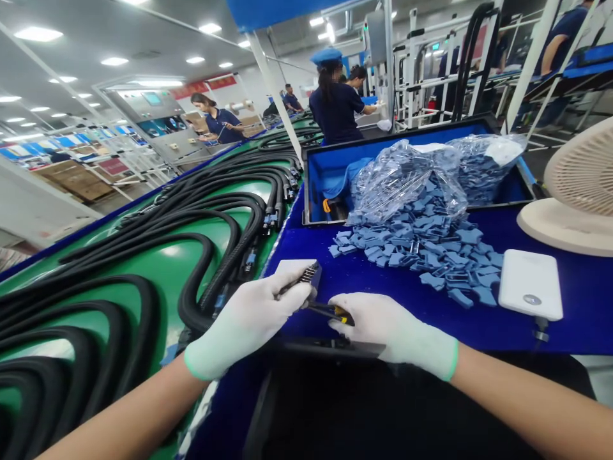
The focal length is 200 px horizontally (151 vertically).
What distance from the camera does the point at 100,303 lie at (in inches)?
28.09

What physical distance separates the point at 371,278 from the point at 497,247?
0.387m

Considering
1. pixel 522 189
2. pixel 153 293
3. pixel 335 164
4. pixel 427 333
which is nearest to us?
pixel 427 333

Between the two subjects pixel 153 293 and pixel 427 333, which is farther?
pixel 153 293

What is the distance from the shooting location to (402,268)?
415 millimetres

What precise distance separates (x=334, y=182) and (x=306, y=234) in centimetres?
39.0

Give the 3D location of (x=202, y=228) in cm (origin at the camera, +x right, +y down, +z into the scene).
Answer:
(-44.8, -0.7, 93.6)

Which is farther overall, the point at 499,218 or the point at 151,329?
the point at 151,329

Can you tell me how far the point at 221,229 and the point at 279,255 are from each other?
1.370 ft

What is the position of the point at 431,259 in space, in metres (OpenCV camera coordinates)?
(0.248, 0.077, 0.370)

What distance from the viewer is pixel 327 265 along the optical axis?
48.4 centimetres

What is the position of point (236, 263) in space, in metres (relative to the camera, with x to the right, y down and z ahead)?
(-0.200, 0.130, 0.610)

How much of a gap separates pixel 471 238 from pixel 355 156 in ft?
1.910

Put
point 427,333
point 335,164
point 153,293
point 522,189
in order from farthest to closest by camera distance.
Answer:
point 335,164 > point 153,293 > point 522,189 > point 427,333

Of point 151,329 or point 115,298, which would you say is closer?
point 151,329

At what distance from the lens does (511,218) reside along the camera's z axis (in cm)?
47.5

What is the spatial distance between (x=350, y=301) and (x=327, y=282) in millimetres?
169

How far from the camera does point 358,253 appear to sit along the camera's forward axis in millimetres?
484

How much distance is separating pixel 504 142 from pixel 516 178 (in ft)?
0.462

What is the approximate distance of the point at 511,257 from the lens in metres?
0.331

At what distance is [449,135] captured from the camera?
0.634 meters

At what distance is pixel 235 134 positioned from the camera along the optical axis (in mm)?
3344

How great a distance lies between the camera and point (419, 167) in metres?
0.462
